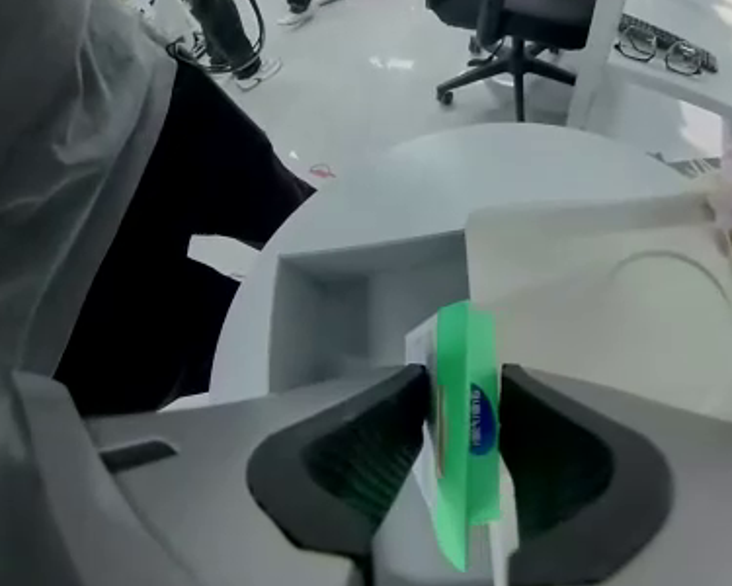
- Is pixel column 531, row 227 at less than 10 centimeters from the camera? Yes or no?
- no
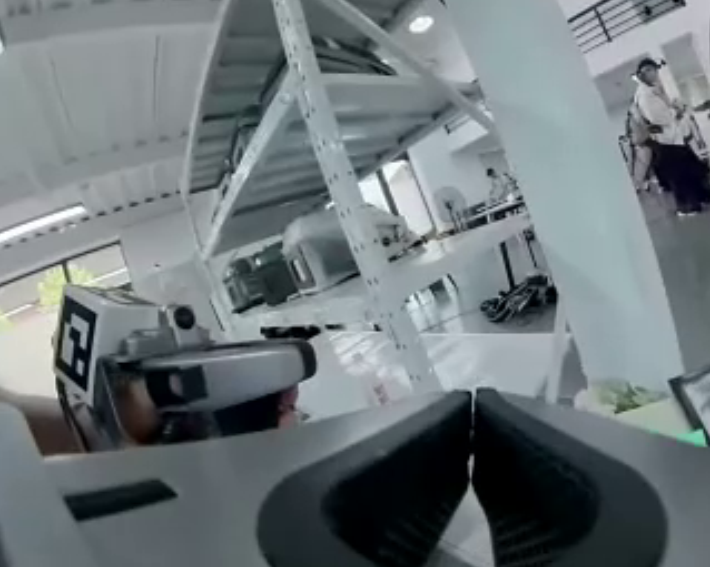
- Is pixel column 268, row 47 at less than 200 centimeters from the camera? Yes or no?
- yes
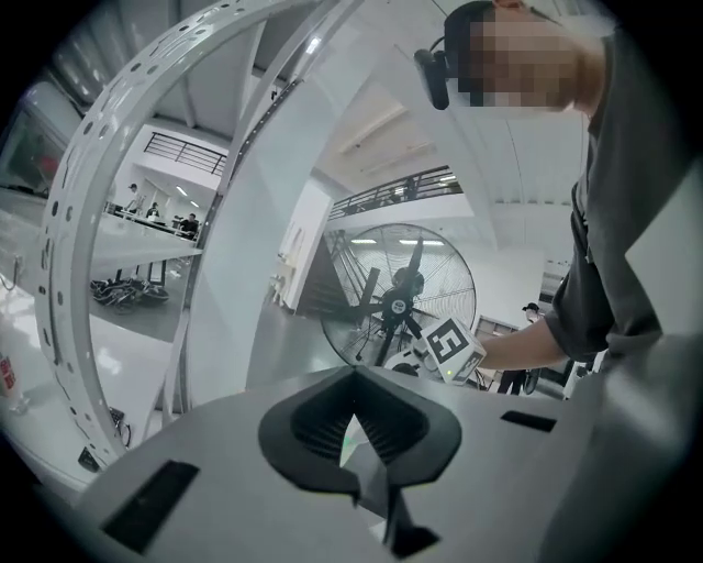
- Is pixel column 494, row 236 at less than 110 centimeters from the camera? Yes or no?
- no
